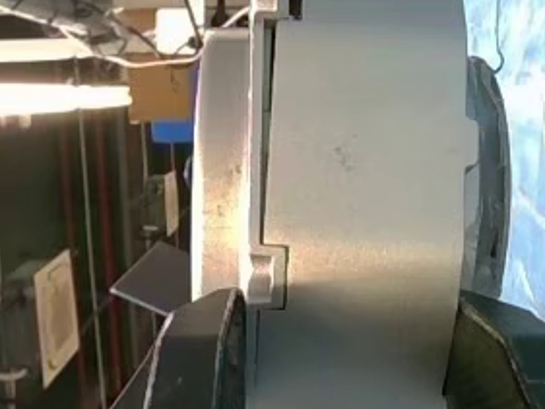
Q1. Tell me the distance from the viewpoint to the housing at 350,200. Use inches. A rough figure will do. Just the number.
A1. 4

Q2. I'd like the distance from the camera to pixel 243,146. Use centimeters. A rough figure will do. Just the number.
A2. 10

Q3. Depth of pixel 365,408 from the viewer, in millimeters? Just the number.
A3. 97

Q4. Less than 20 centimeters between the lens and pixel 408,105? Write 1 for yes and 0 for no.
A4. 1

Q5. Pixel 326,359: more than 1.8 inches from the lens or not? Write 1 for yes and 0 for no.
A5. 1

